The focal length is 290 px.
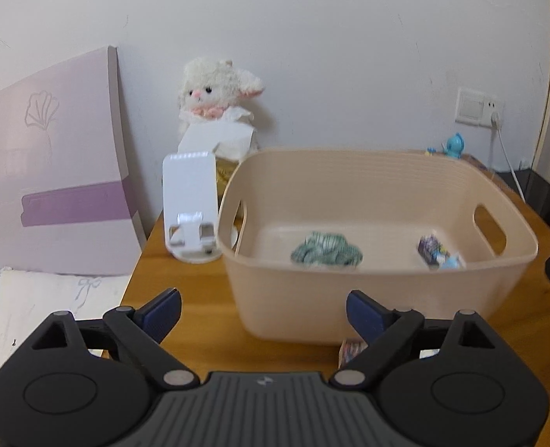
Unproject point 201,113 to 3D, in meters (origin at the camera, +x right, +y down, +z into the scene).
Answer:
(-0.129, -0.196, 0.480)

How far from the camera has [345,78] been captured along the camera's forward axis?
561 mm

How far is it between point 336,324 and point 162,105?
573mm

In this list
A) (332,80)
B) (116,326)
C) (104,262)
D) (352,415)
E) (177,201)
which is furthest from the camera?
(104,262)

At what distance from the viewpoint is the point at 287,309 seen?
0.217m

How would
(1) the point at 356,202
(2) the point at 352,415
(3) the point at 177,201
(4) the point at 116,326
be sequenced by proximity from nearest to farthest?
(2) the point at 352,415 → (4) the point at 116,326 → (3) the point at 177,201 → (1) the point at 356,202

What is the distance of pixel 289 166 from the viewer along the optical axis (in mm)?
356

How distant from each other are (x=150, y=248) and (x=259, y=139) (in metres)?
0.363

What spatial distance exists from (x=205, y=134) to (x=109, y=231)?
361 mm

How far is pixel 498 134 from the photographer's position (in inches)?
24.73

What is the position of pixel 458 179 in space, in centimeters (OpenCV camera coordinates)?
(24.8, -5.9, 33.3)

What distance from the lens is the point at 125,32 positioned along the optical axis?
0.462m

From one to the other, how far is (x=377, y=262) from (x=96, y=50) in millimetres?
654

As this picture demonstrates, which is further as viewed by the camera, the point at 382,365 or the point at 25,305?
the point at 25,305

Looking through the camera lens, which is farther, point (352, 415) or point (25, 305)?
point (25, 305)

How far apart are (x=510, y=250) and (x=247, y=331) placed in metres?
0.292

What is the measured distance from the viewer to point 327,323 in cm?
22.5

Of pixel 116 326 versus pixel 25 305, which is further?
pixel 25 305

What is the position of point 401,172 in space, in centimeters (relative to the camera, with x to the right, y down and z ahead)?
(16.7, -6.7, 35.4)

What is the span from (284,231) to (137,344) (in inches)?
13.08

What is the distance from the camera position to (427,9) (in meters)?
0.452

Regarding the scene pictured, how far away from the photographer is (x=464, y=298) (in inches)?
7.75

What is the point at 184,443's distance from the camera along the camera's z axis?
0.129 ft
